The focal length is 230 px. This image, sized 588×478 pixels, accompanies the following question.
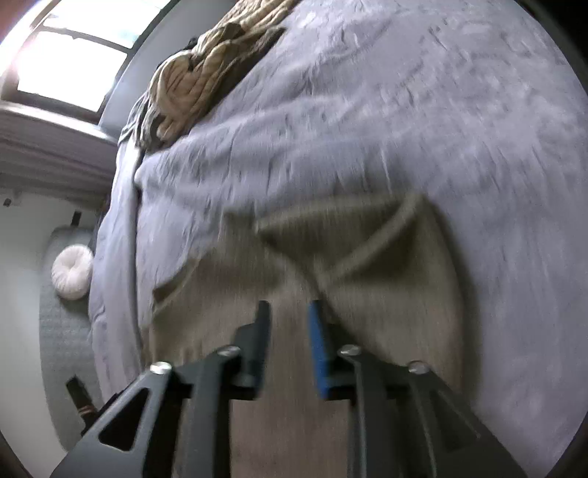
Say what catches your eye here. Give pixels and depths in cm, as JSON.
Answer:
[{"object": "crumpled beige ribbed garment", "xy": [194, 77], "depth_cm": 28.2}, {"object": "lavender bedspread", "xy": [422, 121], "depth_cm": 10.4}]

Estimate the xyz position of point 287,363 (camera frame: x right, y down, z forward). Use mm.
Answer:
(-1, 76, 143)

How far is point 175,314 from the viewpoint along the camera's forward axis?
24.6 cm

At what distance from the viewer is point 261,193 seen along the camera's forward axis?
177 mm

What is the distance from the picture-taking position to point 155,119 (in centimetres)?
35.0

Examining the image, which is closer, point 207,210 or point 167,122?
point 207,210

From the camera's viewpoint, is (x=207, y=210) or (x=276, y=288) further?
(x=207, y=210)

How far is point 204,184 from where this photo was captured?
237 mm

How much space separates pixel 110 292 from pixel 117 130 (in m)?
1.47

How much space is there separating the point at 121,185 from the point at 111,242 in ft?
0.70

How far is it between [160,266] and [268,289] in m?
0.25

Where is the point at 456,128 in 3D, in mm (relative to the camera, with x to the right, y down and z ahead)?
(96, -70, 89)

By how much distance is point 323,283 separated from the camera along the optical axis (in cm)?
13.7

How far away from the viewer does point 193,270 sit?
0.23 metres

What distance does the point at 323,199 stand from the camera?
0.460 feet

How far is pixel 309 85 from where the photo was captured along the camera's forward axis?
168 mm

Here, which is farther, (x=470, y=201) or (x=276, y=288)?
(x=276, y=288)
